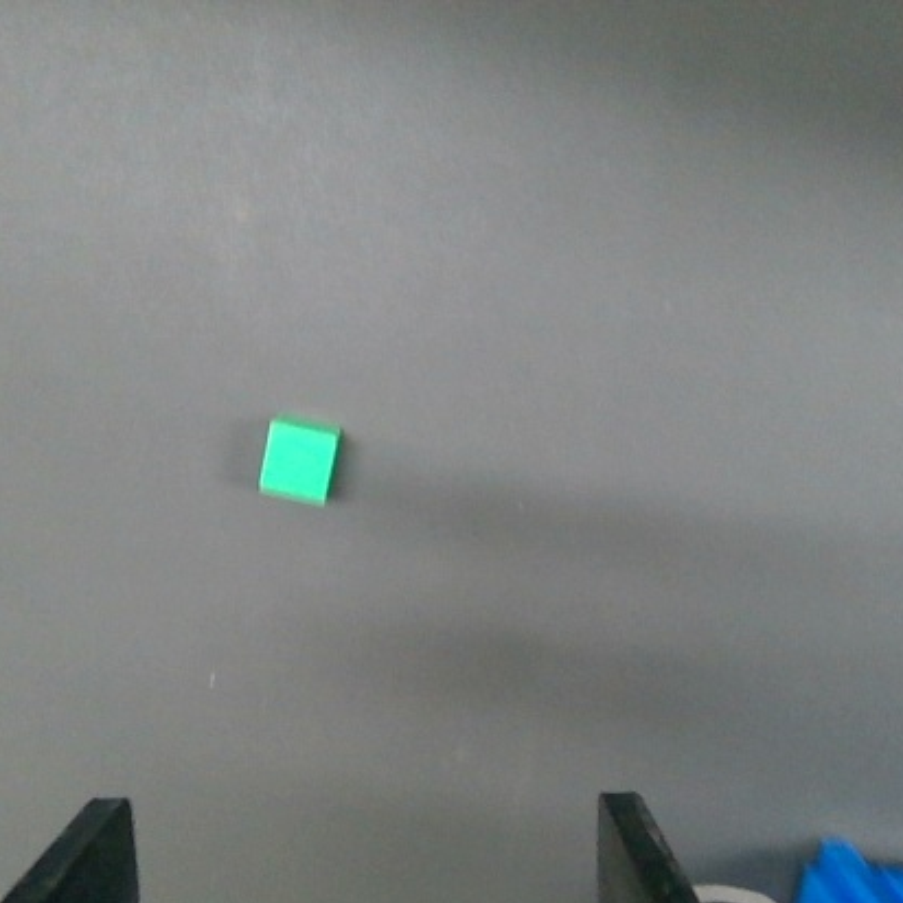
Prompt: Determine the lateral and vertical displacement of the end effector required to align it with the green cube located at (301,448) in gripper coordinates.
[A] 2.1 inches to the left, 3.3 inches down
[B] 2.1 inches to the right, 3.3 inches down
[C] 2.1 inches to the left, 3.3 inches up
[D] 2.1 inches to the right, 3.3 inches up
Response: C

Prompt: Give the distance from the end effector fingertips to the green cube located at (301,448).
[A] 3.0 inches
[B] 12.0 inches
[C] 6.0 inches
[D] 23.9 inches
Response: B

